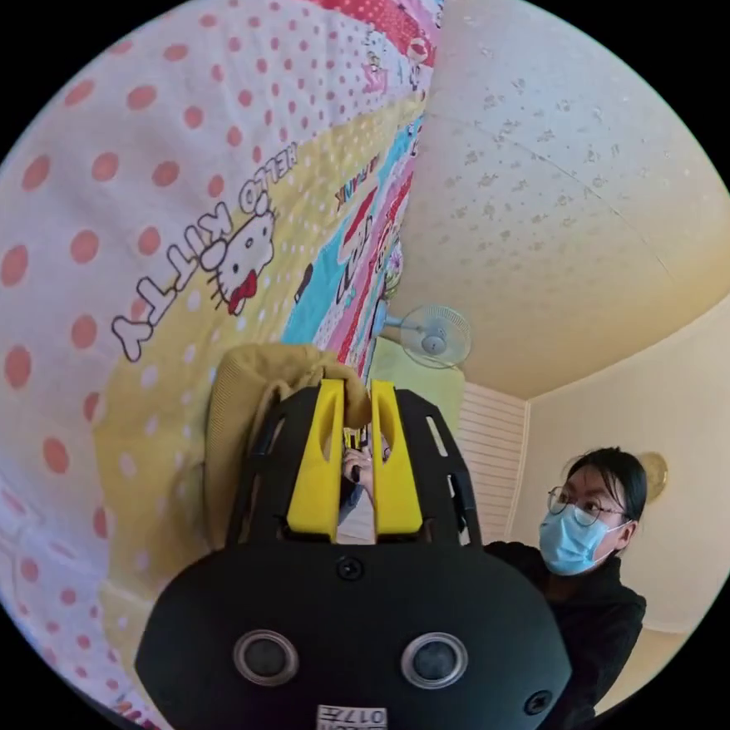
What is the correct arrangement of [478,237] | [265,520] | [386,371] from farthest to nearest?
[386,371]
[478,237]
[265,520]

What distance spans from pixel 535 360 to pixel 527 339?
35.7cm

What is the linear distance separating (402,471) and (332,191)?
0.670ft

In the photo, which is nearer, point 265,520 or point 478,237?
point 265,520

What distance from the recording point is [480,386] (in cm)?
253.1

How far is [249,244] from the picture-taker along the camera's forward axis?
87 mm

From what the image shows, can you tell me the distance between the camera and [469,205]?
899 mm

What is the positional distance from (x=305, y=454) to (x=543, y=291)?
1.644 meters

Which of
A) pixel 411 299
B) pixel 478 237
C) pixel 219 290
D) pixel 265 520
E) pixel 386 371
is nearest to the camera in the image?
pixel 265 520

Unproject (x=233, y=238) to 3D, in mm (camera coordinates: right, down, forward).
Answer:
(-50, -50, 75)

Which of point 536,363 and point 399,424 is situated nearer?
point 399,424

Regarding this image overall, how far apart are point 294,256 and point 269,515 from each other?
14.8 centimetres

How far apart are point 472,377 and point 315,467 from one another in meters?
2.630

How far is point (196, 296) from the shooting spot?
6.6 centimetres

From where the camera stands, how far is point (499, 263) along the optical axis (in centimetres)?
114.0

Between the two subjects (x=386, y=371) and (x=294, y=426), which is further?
(x=386, y=371)

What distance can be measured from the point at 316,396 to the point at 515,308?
1.698m

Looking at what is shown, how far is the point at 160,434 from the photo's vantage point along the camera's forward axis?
0.194 feet

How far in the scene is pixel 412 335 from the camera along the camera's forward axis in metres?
1.347

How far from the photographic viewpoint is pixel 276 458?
0.075m

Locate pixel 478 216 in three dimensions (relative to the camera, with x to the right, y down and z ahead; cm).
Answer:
(53.8, -71.7, 93.3)

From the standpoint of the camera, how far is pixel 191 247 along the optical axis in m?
0.057

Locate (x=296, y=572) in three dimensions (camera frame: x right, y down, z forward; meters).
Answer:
(-0.016, 0.048, 0.039)
